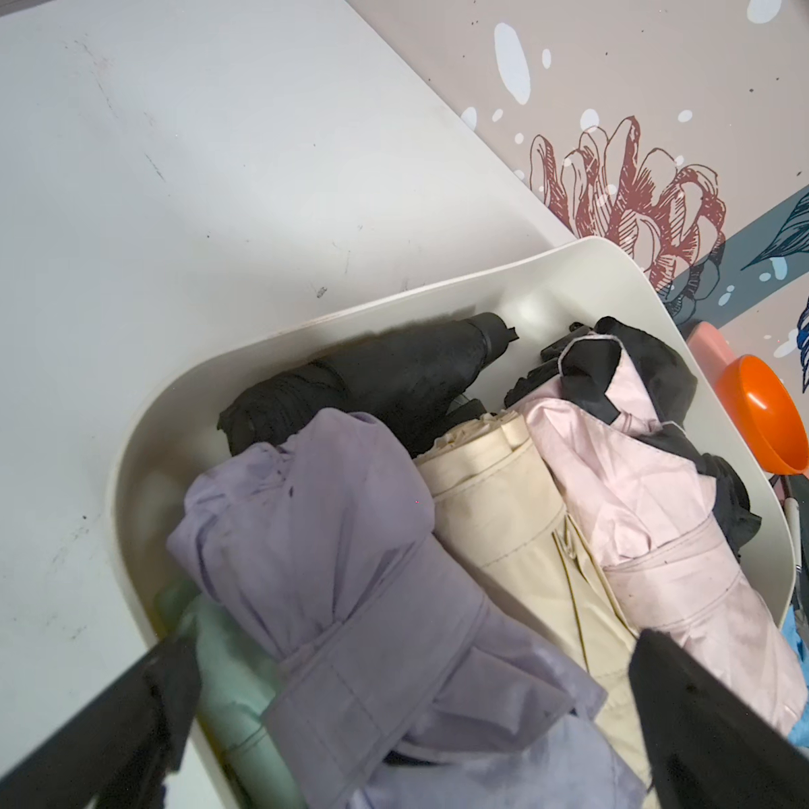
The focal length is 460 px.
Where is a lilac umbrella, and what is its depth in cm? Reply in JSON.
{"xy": [337, 560], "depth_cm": 12.3}
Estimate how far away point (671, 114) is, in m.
0.428
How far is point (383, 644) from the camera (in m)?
0.122
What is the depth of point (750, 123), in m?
0.413
